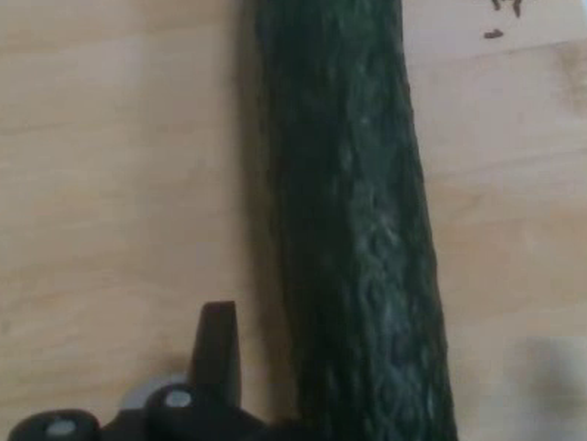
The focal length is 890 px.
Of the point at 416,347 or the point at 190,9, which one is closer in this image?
the point at 416,347

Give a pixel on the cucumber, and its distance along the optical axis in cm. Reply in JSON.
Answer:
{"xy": [357, 186], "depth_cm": 19.4}

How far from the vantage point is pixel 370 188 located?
194 mm

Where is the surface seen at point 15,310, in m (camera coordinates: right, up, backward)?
(-0.067, -0.022, -0.214)

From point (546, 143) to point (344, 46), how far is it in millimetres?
64

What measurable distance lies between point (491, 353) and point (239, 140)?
8.1 cm

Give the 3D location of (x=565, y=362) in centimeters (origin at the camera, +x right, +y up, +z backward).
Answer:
(6.3, -3.3, -21.4)

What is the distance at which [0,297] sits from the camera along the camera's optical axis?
21.5cm

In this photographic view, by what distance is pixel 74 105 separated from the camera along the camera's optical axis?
0.232 m

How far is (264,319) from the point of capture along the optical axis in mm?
216

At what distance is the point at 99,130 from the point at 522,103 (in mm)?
111

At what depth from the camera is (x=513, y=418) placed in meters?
0.210

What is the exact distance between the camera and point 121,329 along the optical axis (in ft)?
0.700

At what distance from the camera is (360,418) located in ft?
0.595

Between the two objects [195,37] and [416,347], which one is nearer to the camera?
[416,347]

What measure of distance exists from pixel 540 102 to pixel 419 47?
3.5 cm

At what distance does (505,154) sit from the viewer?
0.231 m
